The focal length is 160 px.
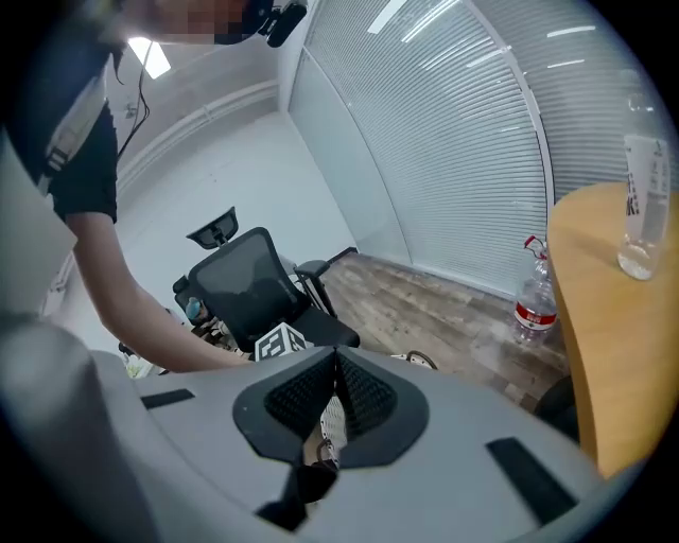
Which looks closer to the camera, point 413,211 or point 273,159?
point 413,211

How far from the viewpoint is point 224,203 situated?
1877 millimetres

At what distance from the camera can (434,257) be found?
1.229m

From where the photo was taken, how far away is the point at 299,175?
207.6 cm

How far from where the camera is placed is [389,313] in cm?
120.1

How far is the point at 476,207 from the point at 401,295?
0.858m

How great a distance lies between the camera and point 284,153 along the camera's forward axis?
6.337 ft

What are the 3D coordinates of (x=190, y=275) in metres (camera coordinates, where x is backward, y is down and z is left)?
(-0.703, 0.035, 0.837)

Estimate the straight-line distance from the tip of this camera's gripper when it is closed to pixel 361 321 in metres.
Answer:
1.226

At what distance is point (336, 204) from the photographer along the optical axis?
7.439ft

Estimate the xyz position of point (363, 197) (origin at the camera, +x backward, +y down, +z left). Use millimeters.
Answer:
(-1617, -753, -234)

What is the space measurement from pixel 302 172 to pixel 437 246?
6.565 ft

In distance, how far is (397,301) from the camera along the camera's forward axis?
4.161ft

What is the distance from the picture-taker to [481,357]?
0.610 meters

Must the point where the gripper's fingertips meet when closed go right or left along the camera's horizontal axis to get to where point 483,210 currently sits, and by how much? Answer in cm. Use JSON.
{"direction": "right", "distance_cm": 78.0}

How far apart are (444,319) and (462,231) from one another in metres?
0.581

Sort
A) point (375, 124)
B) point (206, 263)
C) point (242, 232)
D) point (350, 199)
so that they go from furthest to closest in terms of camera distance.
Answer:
point (242, 232) → point (350, 199) → point (375, 124) → point (206, 263)

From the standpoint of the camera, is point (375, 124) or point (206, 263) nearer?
point (206, 263)

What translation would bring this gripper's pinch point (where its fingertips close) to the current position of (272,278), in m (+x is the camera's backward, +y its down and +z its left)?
(-0.755, 0.000, 0.380)

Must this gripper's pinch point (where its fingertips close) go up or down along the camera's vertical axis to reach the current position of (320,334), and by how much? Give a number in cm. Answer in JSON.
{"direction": "down", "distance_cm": 23.7}

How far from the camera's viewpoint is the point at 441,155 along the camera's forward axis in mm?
703

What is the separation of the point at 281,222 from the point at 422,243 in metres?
1.850

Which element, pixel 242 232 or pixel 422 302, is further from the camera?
pixel 242 232

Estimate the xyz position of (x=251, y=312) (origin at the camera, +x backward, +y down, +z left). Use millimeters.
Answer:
(-806, 239, 490)

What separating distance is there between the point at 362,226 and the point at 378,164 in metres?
0.883

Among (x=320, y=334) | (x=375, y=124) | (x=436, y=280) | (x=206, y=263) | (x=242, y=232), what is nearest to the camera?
(x=320, y=334)

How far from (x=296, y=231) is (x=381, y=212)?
1.304 meters
